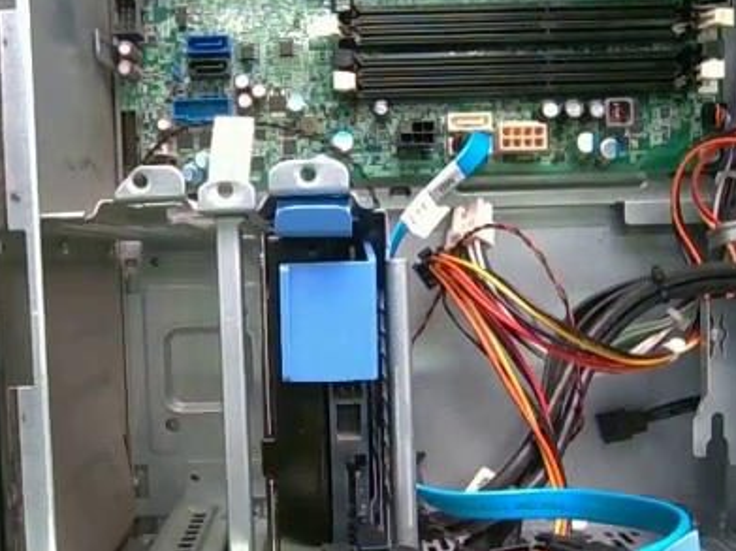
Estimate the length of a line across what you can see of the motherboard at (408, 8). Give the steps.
True span ≈ 23.2 cm
Endpoints: (115, 8), (710, 8)
Span in pixels = 710 − 115 = 595 px
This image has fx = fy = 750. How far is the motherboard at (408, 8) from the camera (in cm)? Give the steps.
Distance from the camera = focal length × true span / span in pixels = 750 × 23.2 / 595 = 29.2 cm
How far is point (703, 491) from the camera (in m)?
0.324
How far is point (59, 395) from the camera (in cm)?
23.3
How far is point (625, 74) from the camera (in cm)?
29.5
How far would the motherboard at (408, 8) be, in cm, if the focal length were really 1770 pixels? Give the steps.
Distance from the camera = focal length × true span / span in pixels = 1770 × 23.2 / 595 = 69.0 cm
